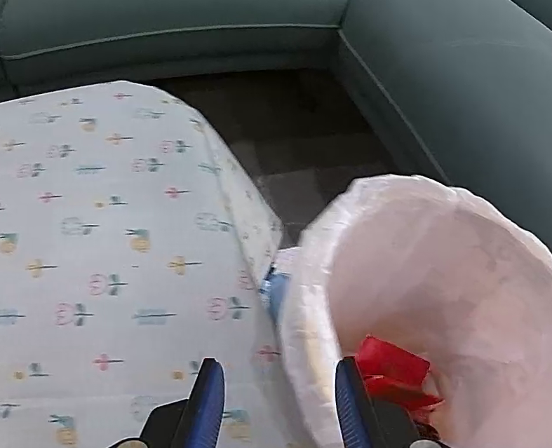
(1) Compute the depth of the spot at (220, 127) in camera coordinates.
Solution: That's 40.5 in.
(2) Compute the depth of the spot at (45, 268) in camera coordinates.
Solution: That's 10.0 in.
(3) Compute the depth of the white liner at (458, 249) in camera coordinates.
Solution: That's 14.0 in.
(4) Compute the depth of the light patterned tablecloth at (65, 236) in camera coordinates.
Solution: That's 10.7 in.
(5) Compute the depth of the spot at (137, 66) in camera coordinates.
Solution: That's 30.6 in.
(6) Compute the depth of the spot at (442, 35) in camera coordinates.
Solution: That's 27.2 in.
